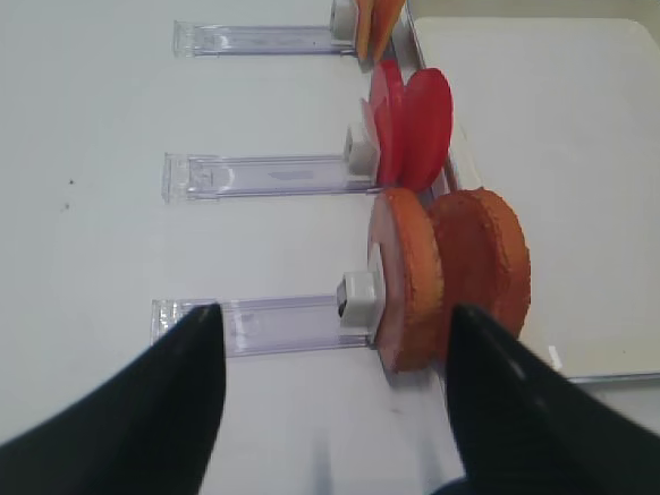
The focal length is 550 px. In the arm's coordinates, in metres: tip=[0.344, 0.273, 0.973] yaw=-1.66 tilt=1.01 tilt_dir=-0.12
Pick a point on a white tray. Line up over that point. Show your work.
White tray: at (572, 82)
Where the gripper would land: (316, 491)
Gap right in the picture ≈ 0.219 m
Gap up in the picture ≈ 0.316 m
Picture right, in the arm's axes = (cos(yaw), sin(yaw)) = (cos(-1.66), sin(-1.66)) = (-0.089, -0.996)
Picture up, in the arm's axes = (-sin(yaw), cos(yaw)) = (0.996, -0.089)
Move = gap right × picture right + gap up × picture up = 0.219 × (-0.089, -0.996) + 0.316 × (0.996, -0.089) = (0.295, -0.246) m
New position = tip + move = (0.344, 0.273) + (0.295, -0.246) = (0.639, 0.027) m
Length of the move = √(0.295² + (-0.246)²) = 0.384 m
Lined up before the move (within 0.02 m)? 0.384 ≥ 0.02, so no
